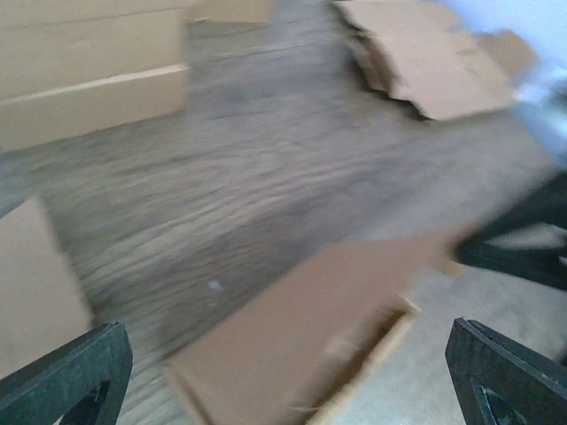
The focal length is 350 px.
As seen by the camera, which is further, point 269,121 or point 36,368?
point 269,121

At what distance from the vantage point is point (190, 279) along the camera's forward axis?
320 mm

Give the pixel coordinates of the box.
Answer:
(301, 345)

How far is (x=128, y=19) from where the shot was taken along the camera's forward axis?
0.904 feet

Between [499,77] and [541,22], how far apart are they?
0.100 m

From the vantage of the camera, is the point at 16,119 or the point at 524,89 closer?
the point at 16,119

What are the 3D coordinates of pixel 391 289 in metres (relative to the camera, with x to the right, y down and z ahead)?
(0.062, 0.044, 0.206)

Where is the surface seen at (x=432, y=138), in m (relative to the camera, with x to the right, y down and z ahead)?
(0.219, -0.116, 0.519)

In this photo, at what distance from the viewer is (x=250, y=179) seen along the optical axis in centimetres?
38.8

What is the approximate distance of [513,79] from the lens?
0.642m

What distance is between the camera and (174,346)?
29.1 cm

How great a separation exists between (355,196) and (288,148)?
0.331 ft

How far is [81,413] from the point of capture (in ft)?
0.262

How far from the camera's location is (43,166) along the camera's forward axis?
1.064ft

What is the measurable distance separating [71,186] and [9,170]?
5.3 cm

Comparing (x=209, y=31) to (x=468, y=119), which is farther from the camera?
(x=468, y=119)

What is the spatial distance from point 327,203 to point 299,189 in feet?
0.117

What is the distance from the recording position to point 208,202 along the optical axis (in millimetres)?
360
